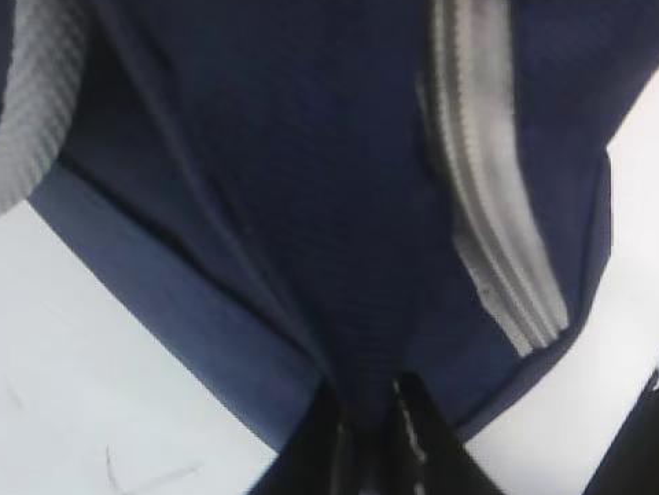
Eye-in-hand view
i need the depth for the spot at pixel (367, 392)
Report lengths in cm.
10.8 centimeters.
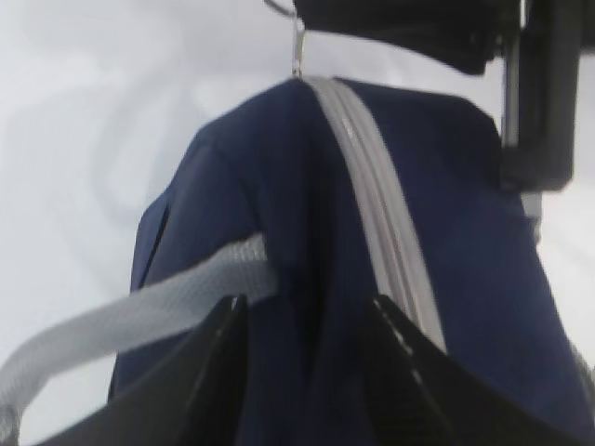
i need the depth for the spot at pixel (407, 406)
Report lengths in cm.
7.9 centimeters.
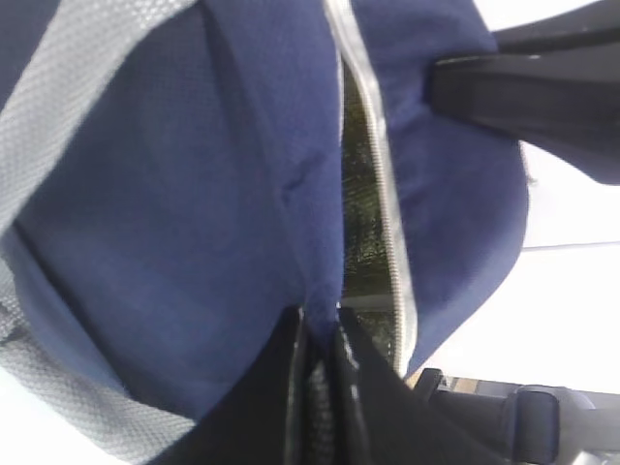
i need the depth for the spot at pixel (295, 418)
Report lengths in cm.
7.5 centimeters.
